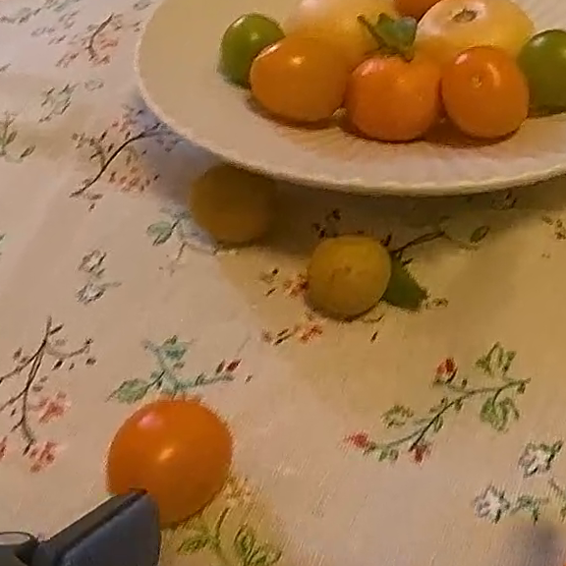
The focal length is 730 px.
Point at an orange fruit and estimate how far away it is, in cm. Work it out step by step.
Position in the image: (170, 458)
Edge pixels: (122, 425), (221, 489)
Span in pixels = √((221 − 122)² + (489 − 425)²) = 118 px
Actual span ≈ 3.1 cm
Distance from the camera = focal length × actual span / span in pixels = 730 × 3.1 / 118 = 19.2 cm
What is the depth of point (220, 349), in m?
0.226
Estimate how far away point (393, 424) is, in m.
0.206
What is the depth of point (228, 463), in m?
0.186
